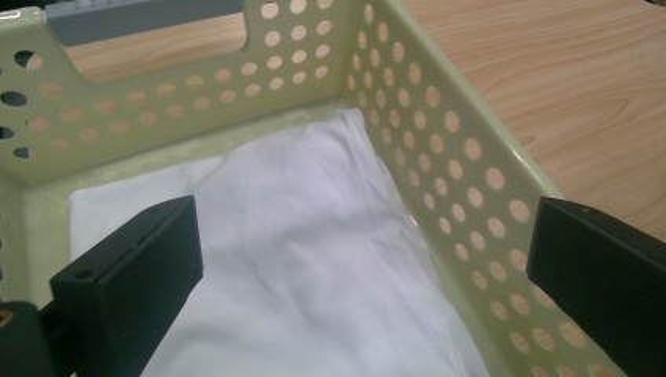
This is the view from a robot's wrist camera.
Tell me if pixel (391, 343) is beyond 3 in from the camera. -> Yes.
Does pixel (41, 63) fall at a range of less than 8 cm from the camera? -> No.
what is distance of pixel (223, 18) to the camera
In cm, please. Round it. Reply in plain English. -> The depth of pixel (223, 18) is 27 cm.
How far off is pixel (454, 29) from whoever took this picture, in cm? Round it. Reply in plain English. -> The camera sees pixel (454, 29) at a depth of 28 cm.
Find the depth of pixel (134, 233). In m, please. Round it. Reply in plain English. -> The range from the camera to pixel (134, 233) is 0.07 m.
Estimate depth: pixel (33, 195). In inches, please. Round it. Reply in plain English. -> From the lens, pixel (33, 195) is about 7 in away.
